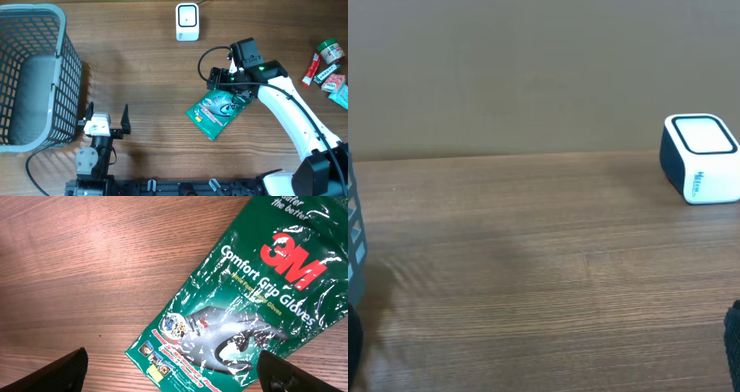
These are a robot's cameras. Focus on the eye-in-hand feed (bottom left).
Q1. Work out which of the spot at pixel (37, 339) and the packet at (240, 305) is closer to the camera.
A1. The packet at (240, 305), I think.

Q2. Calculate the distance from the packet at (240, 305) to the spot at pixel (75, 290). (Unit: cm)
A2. The distance is about 23.6 cm.

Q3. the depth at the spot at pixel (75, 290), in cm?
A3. The depth is 26.8 cm.

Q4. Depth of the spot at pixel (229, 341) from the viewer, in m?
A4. The camera is 0.196 m from the spot at pixel (229, 341).

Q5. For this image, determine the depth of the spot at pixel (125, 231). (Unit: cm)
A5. Around 22.4 cm.

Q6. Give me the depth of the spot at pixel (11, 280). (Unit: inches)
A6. It's 12.0 in away.

